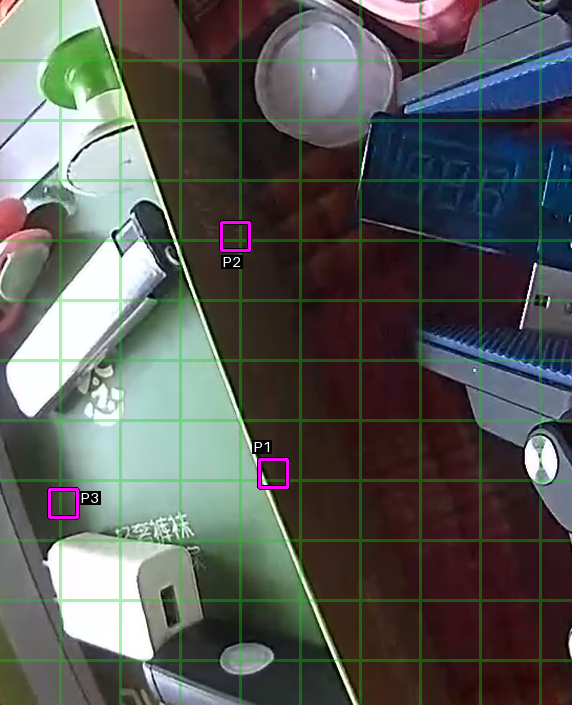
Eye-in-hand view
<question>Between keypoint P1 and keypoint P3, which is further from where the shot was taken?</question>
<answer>Keypoint P3.</answer>
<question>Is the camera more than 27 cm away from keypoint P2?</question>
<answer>No.</answer>
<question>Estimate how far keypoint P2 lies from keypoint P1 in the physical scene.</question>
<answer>5.0 cm.</answer>
